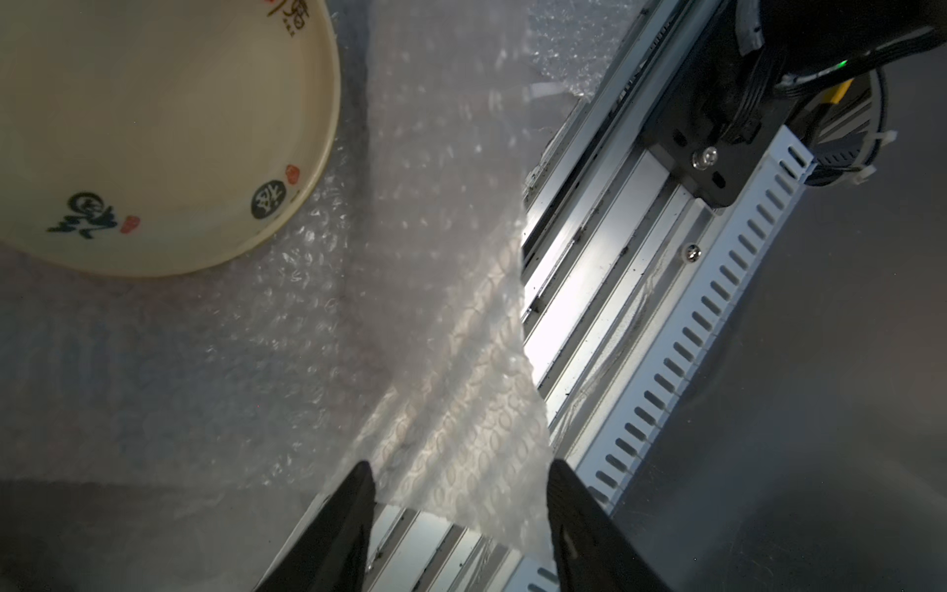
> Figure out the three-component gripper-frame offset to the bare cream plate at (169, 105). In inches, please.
Left by 4.9 inches / up by 3.6 inches / forward by 3.7 inches.
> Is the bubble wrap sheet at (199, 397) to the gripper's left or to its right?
Left.
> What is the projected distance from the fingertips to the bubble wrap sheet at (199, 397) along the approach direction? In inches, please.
2.1 inches.
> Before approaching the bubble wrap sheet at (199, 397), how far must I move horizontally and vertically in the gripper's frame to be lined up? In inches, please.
Left by 4.7 inches / down by 0.8 inches.
